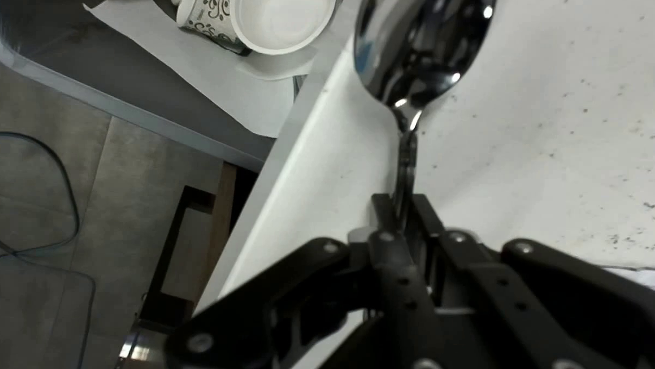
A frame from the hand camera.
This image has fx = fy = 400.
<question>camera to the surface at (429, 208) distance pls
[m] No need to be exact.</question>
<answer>0.15</answer>
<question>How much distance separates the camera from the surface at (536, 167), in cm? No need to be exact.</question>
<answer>18</answer>
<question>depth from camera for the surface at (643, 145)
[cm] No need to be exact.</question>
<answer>18</answer>
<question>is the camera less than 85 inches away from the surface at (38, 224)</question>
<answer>Yes</answer>
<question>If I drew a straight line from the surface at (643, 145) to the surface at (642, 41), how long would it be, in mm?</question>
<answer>50</answer>
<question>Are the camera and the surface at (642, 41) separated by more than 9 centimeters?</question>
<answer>Yes</answer>
